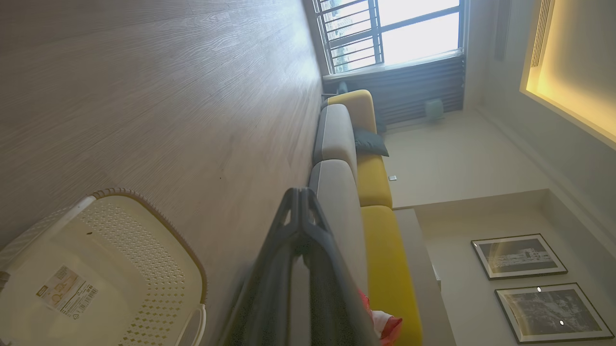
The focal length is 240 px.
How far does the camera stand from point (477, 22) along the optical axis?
3.199 meters

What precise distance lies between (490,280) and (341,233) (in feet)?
6.763

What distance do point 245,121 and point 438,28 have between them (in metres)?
3.981

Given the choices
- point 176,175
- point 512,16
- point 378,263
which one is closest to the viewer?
point 176,175

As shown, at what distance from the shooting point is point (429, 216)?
2.586m

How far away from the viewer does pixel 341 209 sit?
1.479 meters

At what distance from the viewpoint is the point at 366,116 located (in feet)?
9.872

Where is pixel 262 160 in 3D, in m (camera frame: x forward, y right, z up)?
(1.169, -0.214, 0.027)

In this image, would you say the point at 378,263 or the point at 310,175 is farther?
the point at 310,175

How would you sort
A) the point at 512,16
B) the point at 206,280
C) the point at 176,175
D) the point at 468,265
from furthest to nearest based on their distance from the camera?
the point at 512,16 > the point at 468,265 > the point at 176,175 > the point at 206,280

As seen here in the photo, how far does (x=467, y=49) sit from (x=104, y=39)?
4269 millimetres

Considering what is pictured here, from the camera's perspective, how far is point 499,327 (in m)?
1.959

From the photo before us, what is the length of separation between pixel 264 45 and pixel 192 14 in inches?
27.82

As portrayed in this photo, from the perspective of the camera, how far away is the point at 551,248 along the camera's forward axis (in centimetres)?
231.7

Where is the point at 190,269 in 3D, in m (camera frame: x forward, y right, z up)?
(0.466, -0.229, -0.208)

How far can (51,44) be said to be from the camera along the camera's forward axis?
1.340 feet

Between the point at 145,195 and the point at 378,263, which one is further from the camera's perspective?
the point at 378,263

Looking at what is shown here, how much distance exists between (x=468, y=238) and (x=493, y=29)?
116.25 inches

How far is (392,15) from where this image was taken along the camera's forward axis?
3503 mm

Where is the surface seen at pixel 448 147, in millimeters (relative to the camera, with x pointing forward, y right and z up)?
(3179, 1948, 246)

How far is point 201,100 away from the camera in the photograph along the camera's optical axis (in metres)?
0.806

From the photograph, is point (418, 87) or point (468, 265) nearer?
point (468, 265)

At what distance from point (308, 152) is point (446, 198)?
5.355ft
